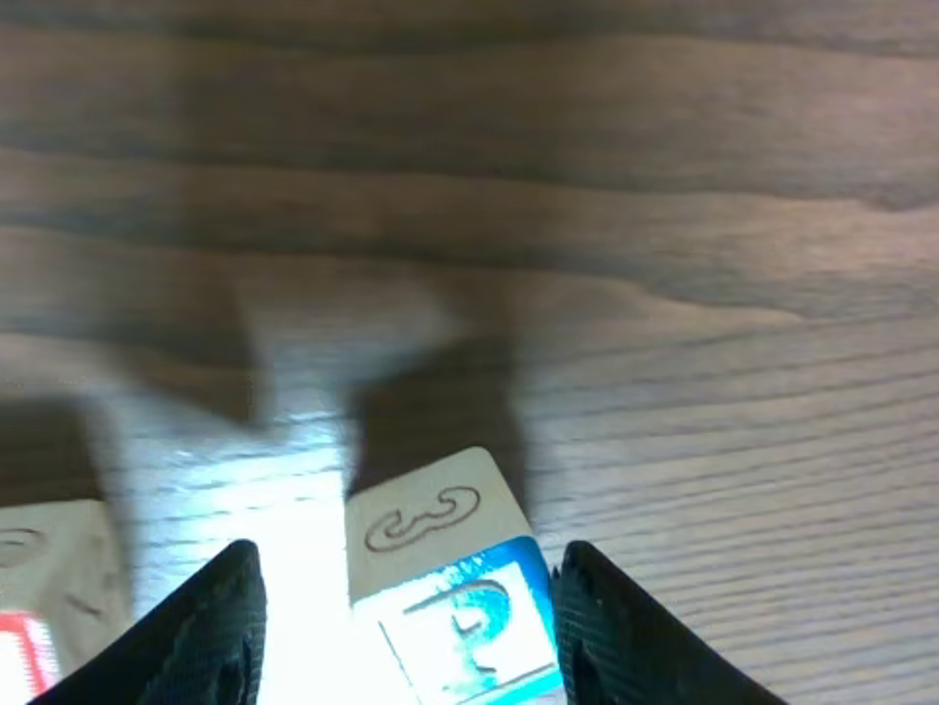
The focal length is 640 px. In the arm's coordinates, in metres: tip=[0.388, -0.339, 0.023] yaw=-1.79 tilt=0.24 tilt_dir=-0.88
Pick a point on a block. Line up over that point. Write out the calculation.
Block: pixel (445, 557)
Where the gripper would land: (397, 578)
Gap right in the picture: about 0.007 m
Gap up in the picture: about 0.004 m
Picture right, in the arm's axes = (cos(yaw), sin(yaw)) = (cos(-1.79), sin(-1.79)) = (-0.217, -0.976)
Picture up, in the arm's axes = (-sin(yaw), cos(yaw)) = (0.976, -0.217)
Move = gap right * picture right + gap up * picture up = 0.007 * (-0.217, -0.976) + 0.004 * (0.976, -0.217) = (0.002, -0.008) m
New position = tip + move = (0.388, -0.339) + (0.002, -0.008) = (0.390, -0.347) m
Length of the move = sqrt(0.002^2 + (-0.008)^2) = 0.008 m
Already lined up (within 0.02 m)? 0.008 < 0.02, so yes
